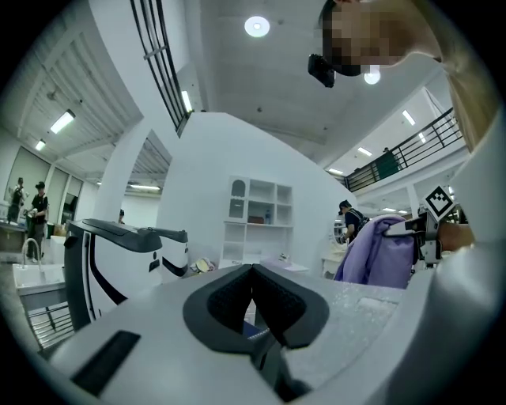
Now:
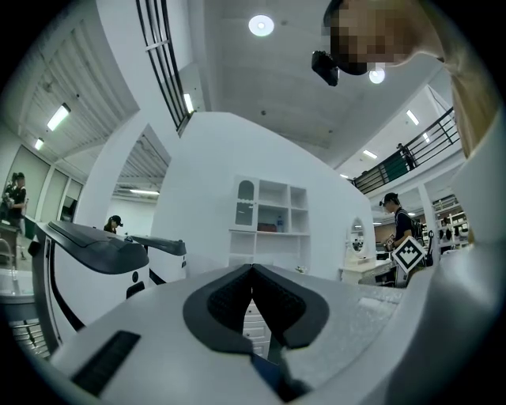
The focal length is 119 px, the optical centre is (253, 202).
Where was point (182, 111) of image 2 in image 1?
[180, 111]
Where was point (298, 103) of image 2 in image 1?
[294, 101]
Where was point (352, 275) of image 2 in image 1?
[333, 265]
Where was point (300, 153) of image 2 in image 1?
[289, 153]
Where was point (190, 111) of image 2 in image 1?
[188, 110]
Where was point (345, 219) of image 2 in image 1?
[328, 214]
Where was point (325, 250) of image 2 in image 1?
[308, 241]
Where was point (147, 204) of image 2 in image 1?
[148, 198]
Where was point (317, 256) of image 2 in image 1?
[301, 246]
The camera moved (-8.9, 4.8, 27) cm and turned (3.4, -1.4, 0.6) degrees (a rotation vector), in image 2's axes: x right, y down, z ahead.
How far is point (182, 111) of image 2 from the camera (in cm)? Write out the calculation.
In image 1: (180, 111)
Lens distortion: too large to triangulate
Depth by eye ≈ 206.9 cm
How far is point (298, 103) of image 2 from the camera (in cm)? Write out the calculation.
In image 1: (294, 101)
Lens distortion: too large to triangulate
Depth by eye ≈ 385.9 cm
